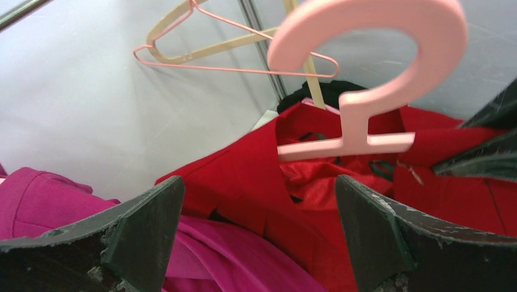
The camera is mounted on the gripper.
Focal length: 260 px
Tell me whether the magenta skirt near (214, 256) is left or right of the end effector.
left

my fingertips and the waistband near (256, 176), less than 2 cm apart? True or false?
false

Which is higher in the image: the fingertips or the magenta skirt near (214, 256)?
the fingertips

